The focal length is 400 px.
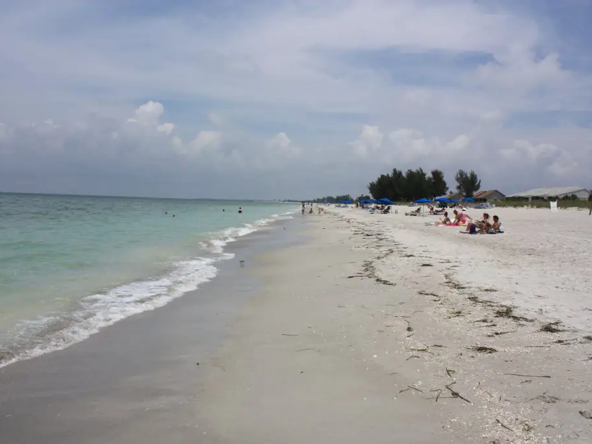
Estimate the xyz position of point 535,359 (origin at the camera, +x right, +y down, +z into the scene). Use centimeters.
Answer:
(275, 159, 468)

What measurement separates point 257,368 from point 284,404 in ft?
3.37

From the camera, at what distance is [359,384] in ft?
14.2

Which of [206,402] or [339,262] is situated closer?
[206,402]

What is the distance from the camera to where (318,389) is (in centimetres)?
423

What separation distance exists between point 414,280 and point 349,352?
482 centimetres

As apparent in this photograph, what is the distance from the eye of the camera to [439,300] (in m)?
7.62

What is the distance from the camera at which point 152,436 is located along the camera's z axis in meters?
3.41

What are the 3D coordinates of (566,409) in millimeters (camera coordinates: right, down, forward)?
(2383, 1653, 3599)

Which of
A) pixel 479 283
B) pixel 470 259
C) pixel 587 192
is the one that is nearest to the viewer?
pixel 479 283

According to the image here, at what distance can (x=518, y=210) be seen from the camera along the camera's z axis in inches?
2077

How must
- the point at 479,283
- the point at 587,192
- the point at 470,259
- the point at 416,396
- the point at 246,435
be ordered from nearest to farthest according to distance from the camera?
the point at 246,435, the point at 416,396, the point at 479,283, the point at 470,259, the point at 587,192

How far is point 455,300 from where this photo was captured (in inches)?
299

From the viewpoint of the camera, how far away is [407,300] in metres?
7.76

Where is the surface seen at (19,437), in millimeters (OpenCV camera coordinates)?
(-2396, 1872, 3408)

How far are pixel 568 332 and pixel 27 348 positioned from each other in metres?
7.52

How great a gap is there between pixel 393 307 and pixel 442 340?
1845 mm

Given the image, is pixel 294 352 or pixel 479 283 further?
pixel 479 283

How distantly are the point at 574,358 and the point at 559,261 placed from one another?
7.99 metres

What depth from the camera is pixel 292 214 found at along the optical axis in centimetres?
7701

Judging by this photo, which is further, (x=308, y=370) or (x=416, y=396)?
(x=308, y=370)

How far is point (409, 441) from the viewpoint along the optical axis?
128 inches

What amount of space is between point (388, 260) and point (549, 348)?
26.4 ft
